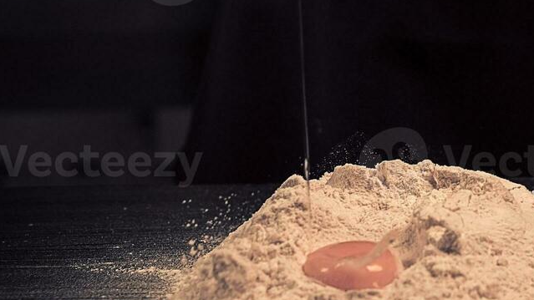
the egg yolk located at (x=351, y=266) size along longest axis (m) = 0.036
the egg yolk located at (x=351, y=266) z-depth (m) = 0.687
